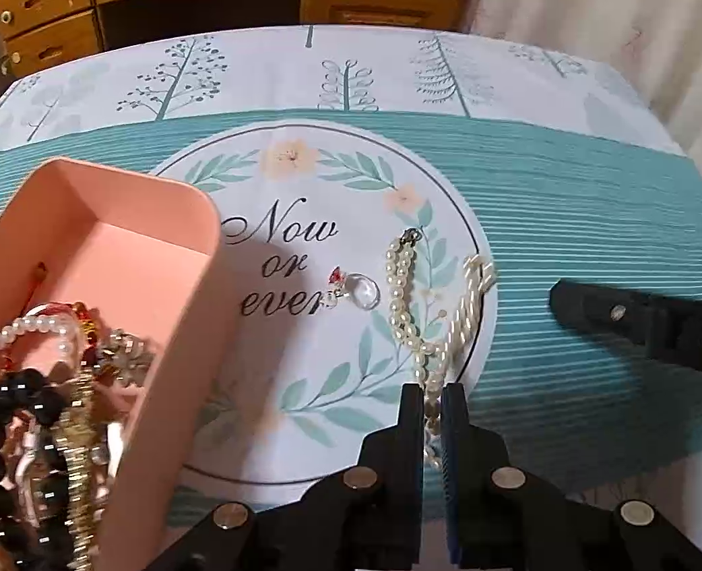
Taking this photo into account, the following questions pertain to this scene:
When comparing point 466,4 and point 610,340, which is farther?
point 466,4

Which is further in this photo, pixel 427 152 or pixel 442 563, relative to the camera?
pixel 427 152

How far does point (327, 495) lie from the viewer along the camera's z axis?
71 millimetres

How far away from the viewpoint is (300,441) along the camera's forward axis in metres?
0.146

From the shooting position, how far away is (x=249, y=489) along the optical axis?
13.6 centimetres

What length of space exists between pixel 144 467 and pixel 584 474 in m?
0.164

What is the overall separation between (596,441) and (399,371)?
9.1 centimetres

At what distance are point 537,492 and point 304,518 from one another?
0.042 meters

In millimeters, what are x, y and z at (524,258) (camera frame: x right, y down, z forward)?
(86, -14, 193)

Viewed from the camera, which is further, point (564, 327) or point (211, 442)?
point (564, 327)

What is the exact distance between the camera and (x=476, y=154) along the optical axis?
0.232m

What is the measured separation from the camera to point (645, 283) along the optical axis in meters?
0.189

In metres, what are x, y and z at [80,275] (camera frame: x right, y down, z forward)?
(-0.139, -0.006, 0.178)

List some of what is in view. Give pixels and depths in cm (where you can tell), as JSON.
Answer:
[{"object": "tablecloth", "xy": [595, 212], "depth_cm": 21.4}, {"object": "pink box", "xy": [155, 212], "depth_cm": 17.0}, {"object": "white pearl necklace", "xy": [401, 300]}, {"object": "small clear pendant", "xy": [358, 292]}]

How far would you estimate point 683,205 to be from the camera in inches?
8.92

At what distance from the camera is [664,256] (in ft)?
0.655

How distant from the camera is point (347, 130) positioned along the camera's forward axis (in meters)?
0.237

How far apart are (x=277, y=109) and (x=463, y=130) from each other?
4.68 inches
